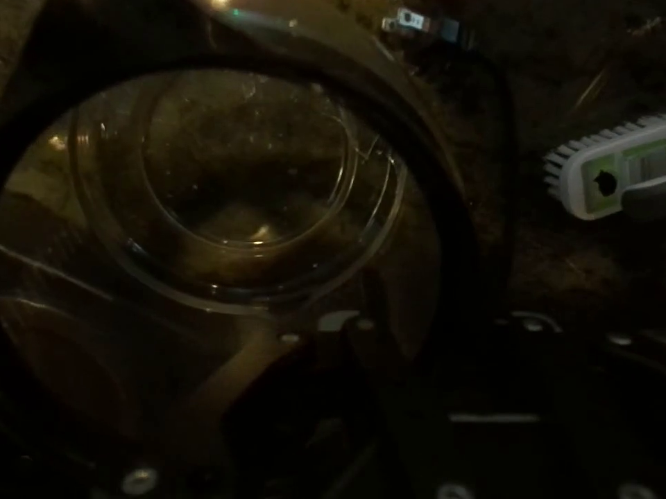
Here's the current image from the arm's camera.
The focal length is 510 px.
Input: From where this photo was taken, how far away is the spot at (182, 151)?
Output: It's roughly 25.7 cm from the lens.
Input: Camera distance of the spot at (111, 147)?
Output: Approximately 25.4 cm.
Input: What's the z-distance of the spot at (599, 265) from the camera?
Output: The spot at (599, 265) sits about 31.4 cm away.
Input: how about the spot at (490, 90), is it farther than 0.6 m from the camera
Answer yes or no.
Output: no
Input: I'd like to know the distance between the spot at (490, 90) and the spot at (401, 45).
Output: Best guess: 5.3 cm.
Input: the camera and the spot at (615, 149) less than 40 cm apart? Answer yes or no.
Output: yes
